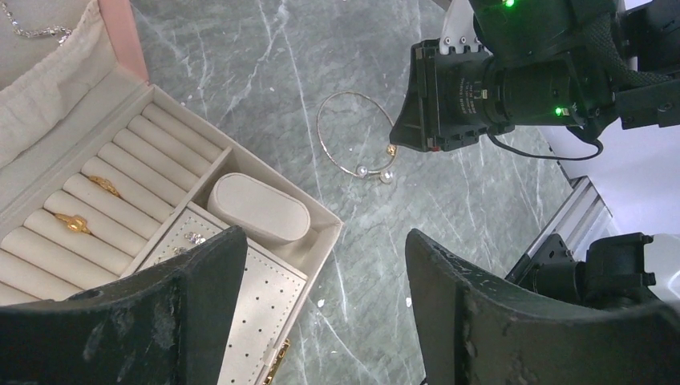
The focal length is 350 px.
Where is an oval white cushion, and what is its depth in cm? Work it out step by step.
Position in the image: (246, 202)
Edge pixels: (213, 188), (305, 234)
Size in pixels = sqrt((305 - 213)**2 + (234 - 188)**2) = 103 px
Real size ~ 7.0 cm
Depth = focal length * real size / size in pixels = 350 * 7.0 / 103 = 23.8 cm
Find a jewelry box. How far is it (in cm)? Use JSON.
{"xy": [128, 180], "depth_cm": 22.1}
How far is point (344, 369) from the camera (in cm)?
32.5
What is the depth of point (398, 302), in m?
0.373
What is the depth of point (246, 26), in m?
0.376
